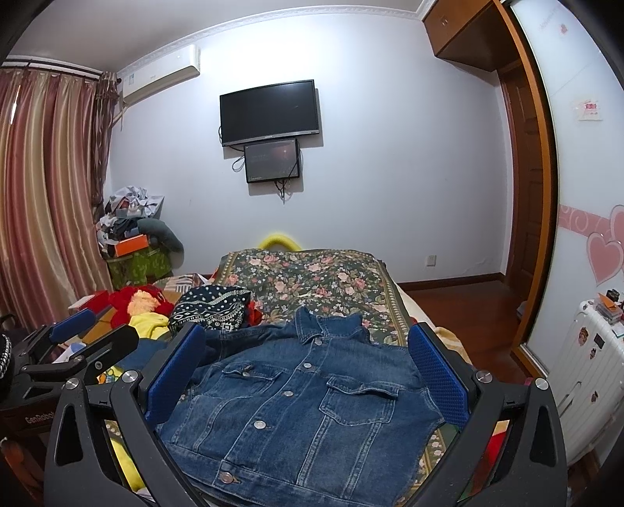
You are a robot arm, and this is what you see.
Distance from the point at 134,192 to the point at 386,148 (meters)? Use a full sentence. The vector from the point at 386,148 to the point at 134,192 has a length of 2.08 m.
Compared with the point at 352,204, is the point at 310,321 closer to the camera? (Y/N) Y.
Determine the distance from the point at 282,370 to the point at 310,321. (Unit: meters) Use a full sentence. The distance separating the point at 282,370 and the point at 310,321 is roughly 0.18 m.
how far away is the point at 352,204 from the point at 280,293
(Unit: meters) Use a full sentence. Measured in 3D, the distance from the point at 280,293 to the point at 352,204 is 1.08 m.
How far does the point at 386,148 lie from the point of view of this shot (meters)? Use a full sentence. Looking through the camera, the point at 386,148 is about 1.59 m away.
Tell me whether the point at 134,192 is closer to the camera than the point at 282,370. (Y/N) N.
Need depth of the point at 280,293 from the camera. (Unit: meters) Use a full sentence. Looking through the camera, the point at 280,293 is about 0.93 m away.
